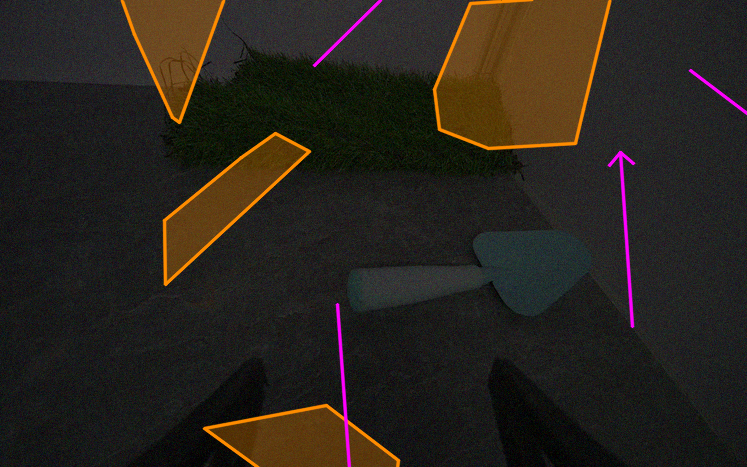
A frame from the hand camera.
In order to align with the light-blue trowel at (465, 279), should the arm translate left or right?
right

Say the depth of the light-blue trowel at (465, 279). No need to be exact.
8 inches

